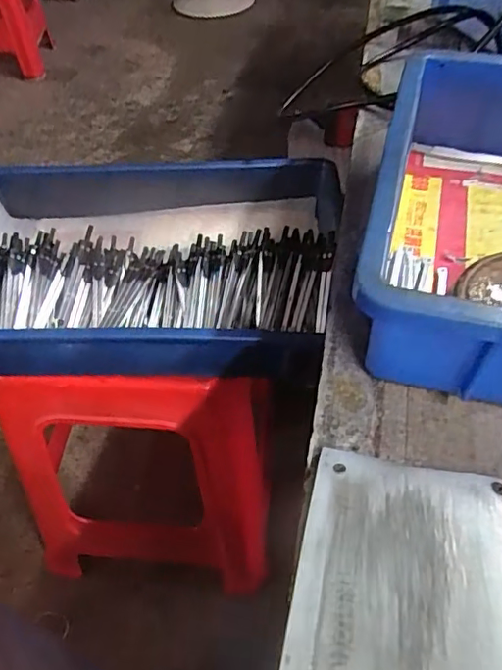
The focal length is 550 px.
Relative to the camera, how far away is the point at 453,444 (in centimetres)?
30.6

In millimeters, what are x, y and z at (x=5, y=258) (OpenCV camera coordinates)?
(-242, -75, 525)

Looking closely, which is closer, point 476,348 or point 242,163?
point 476,348

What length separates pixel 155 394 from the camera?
54.6cm

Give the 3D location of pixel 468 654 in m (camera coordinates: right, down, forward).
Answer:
(0.088, 0.130, 0.228)

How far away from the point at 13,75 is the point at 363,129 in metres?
1.748

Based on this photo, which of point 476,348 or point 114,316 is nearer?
point 476,348

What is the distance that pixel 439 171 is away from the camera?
46.5 centimetres

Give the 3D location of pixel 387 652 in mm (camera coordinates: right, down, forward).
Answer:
(56, 132, 229)

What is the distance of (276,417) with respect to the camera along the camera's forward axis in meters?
1.007

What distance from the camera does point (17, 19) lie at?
5.721 ft

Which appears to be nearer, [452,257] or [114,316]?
[452,257]

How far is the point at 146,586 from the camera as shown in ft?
2.802

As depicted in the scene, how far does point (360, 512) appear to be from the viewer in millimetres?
269

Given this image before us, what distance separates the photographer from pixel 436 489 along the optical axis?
0.278 m

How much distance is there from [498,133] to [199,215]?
1.085 ft

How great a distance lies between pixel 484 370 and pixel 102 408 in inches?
15.26

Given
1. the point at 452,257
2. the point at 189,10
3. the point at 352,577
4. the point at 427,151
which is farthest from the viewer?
the point at 189,10

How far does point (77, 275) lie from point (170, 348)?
128 millimetres

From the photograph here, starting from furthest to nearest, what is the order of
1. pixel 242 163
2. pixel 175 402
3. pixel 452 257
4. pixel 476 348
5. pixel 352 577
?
pixel 242 163 → pixel 175 402 → pixel 452 257 → pixel 476 348 → pixel 352 577

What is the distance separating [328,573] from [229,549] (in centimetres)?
51.2

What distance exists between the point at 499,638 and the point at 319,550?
0.078 meters

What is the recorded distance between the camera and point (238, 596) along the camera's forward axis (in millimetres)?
821
